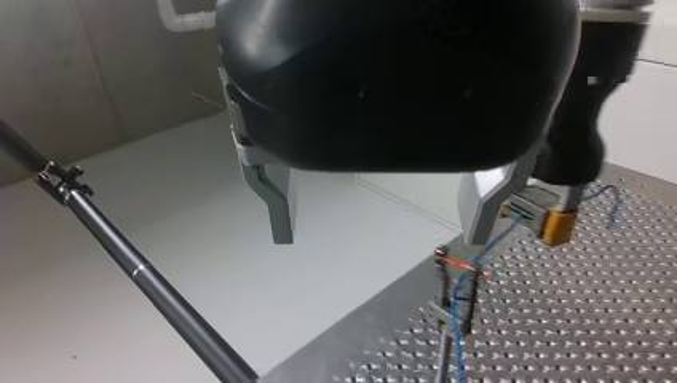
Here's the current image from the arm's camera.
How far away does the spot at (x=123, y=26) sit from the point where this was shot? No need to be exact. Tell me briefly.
Roughly 2.4 metres from the viewpoint.
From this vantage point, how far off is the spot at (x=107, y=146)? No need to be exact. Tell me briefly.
2.6 metres.
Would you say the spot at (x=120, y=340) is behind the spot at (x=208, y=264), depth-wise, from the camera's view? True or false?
false
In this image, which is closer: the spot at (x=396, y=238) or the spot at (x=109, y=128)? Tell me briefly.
The spot at (x=396, y=238), by the look of it.
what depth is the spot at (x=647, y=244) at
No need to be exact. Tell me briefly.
Looks like 0.6 metres.
